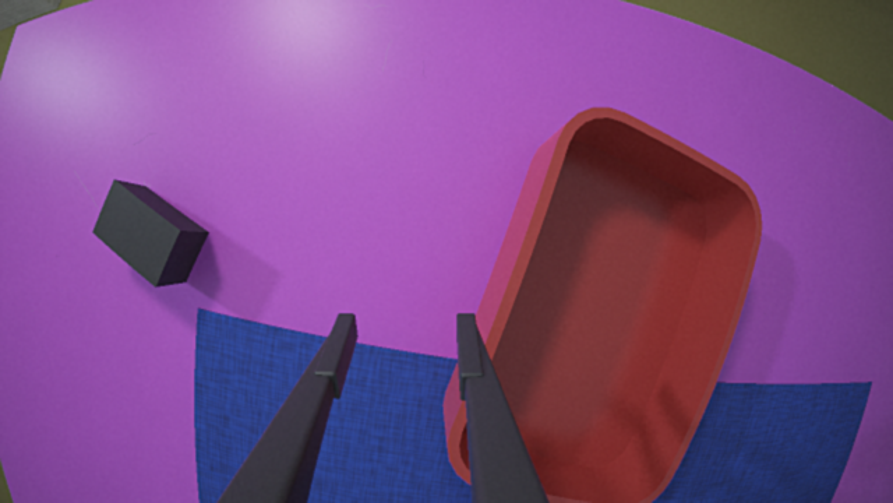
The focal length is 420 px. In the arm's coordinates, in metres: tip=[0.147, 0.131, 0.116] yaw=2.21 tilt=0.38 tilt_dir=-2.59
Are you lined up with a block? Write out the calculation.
Block: pixel (149, 234)
Where the gripper would land: (414, 296)
Gap right in the picture: about -0.113 m
Gap up in the picture: about 0.028 m
Picture right, in the arm's axes = (cos(yaw), sin(yaw)) = (cos(2.21), sin(2.21)) = (-0.597, 0.803)
Picture up, in the arm's axes = (-sin(yaw), cos(yaw)) = (-0.803, -0.597)
Move = gap right * picture right + gap up * picture up = -0.113 * (-0.597, 0.803) + 0.028 * (-0.803, -0.597) = (0.045, -0.107) m
New position = tip + move = (0.147, 0.131) + (0.045, -0.107) = (0.192, 0.024) m
Distance to move = sqrt(0.045^2 + (-0.107)^2) = 0.116 m
Lined up (within 0.02 m)? 0.116 >= 0.02, so no
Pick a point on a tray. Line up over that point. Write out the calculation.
Tray: pixel (613, 306)
Where the gripper would land: (414, 296)
Gap right in the picture: about 0.088 m
Gap up in the picture: about -0.007 m
Picture right, in the arm's axes = (cos(yaw), sin(yaw)) = (cos(2.21), sin(2.21)) = (-0.597, 0.803)
Picture up, in the arm's axes = (-sin(yaw), cos(yaw)) = (-0.803, -0.597)
Move = gap right * picture right + gap up * picture up = 0.088 * (-0.597, 0.803) + (-0.007) * (-0.803, -0.597) = (-0.047, 0.075) m
New position = tip + move = (0.147, 0.131) + (-0.047, 0.075) = (0.100, 0.206) m
Distance to move = sqrt((-0.047)^2 + 0.075^2) = 0.089 m
Lined up before moving (within 0.02 m)? 0.089 >= 0.02, so no
